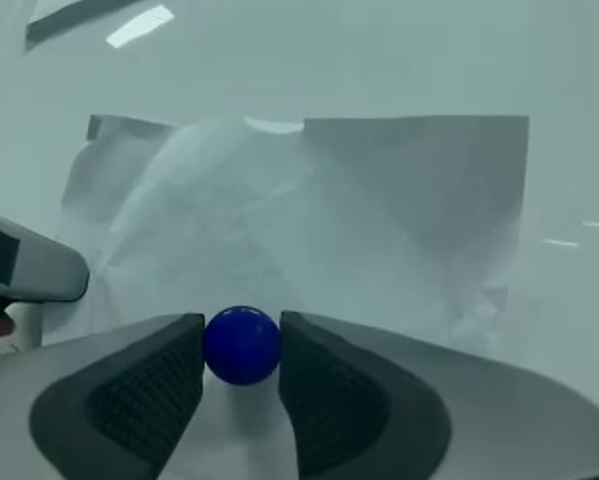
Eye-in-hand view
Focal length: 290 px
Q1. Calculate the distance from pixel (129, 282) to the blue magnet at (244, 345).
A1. 71 mm

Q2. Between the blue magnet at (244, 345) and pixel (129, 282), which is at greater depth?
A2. Pixel (129, 282)

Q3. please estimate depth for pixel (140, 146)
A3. 138 mm

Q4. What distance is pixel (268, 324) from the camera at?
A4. 113 mm

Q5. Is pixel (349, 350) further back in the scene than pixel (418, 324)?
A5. No

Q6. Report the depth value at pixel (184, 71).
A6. 141 mm

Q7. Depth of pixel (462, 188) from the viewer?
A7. 133 mm

